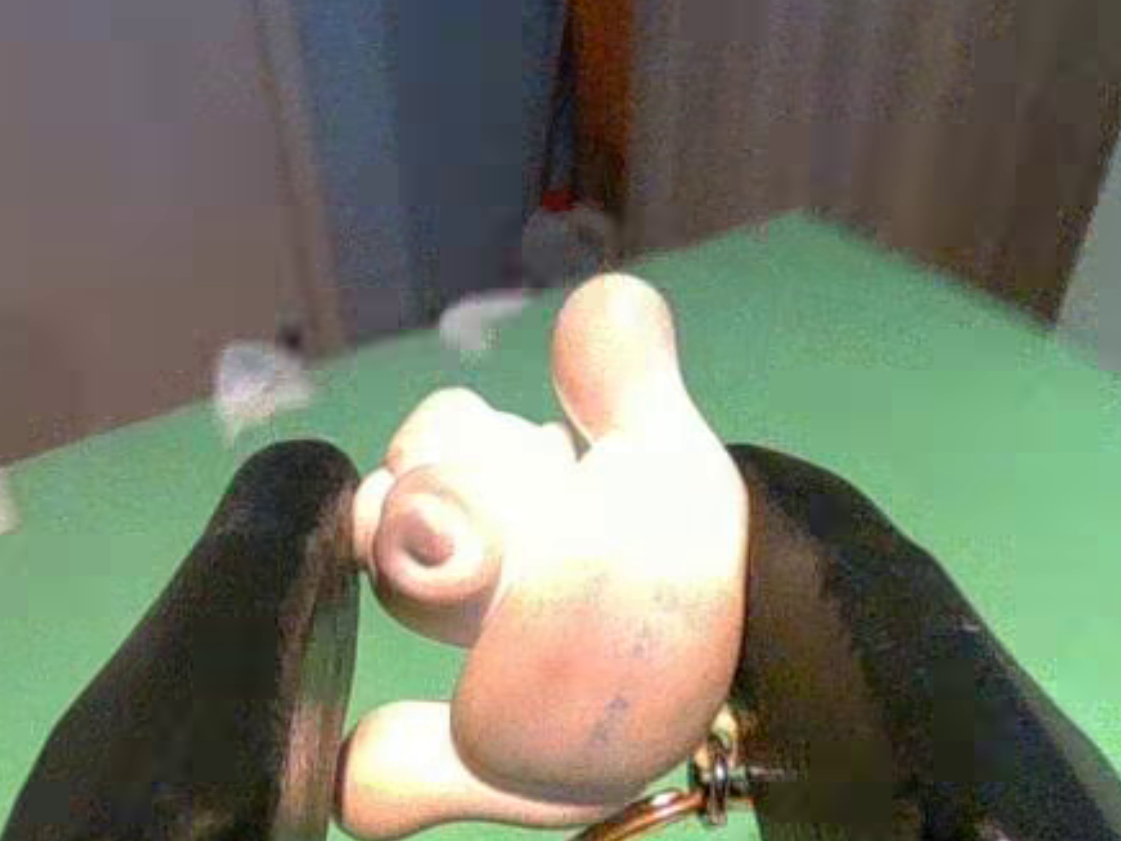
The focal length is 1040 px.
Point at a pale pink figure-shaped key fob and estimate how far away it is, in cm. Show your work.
Location: (579, 559)
Endpoints: (533, 824), (564, 308)
Apparent size = √((564 - 533)² + (824 - 308)²) = 517 px
Real size ≈ 4.3 cm
Depth = focal length · real size / apparent size = 1040 · 4.3 / 517 = 8.6 cm
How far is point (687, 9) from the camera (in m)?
0.846
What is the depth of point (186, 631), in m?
0.069
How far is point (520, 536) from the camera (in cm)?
8.3
